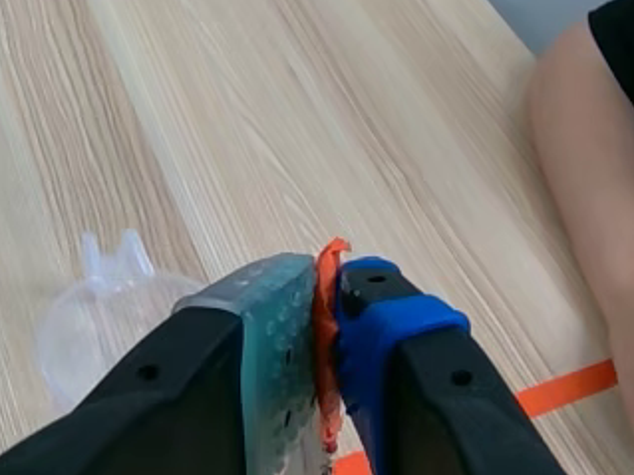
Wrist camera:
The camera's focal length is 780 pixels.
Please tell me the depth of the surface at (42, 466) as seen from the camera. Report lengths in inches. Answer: ~2.9 in.
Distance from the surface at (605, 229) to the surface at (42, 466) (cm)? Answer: ~54.9 cm.
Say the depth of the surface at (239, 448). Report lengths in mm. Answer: ~105 mm.
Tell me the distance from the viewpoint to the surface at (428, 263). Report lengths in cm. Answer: ~55.9 cm.
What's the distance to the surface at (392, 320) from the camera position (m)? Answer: ~0.102 m.
